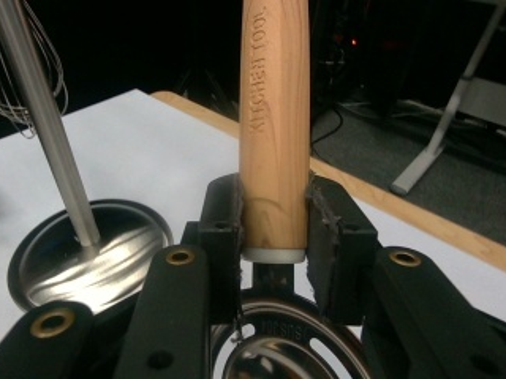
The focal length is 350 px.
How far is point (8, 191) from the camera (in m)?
0.392
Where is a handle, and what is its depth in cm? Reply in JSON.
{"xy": [272, 125], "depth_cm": 10.2}
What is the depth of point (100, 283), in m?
0.299
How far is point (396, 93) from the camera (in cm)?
149.6
